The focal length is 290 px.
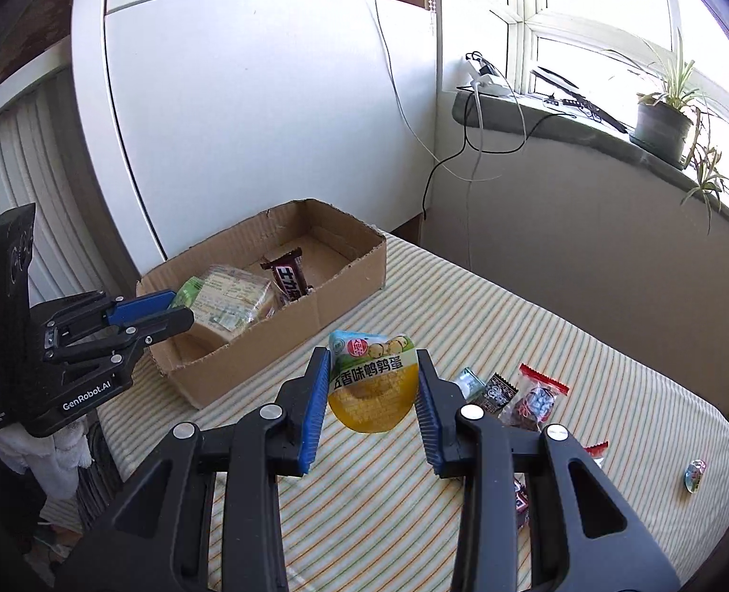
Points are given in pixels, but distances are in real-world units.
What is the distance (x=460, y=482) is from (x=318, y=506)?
10.6 cm

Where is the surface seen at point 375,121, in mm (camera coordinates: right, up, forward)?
(20, 313, 461)

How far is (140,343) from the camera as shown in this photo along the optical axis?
13.4 centimetres

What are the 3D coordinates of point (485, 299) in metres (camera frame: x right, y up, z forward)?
(0.139, -0.004, 0.316)

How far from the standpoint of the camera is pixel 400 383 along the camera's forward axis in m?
0.10

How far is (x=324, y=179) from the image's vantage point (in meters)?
0.45

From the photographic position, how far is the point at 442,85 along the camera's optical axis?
0.52 metres

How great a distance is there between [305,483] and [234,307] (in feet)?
0.56

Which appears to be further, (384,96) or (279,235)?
(384,96)

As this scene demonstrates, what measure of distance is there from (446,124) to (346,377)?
65.1cm

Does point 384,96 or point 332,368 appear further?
point 384,96

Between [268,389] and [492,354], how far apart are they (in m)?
0.21

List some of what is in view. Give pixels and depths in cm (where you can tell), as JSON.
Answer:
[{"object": "clear wrapped cake", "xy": [232, 292]}, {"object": "striped tablecloth", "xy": [389, 505], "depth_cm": 17.2}, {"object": "cardboard box", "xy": [317, 297], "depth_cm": 25.9}, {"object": "dark chocolate bar", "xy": [287, 278], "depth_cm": 28.1}]

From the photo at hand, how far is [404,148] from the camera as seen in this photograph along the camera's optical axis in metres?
0.55

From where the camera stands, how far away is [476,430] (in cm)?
6.8

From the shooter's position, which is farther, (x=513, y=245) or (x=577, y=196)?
(x=513, y=245)

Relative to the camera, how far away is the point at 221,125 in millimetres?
281

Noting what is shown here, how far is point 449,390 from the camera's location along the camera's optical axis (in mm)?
88
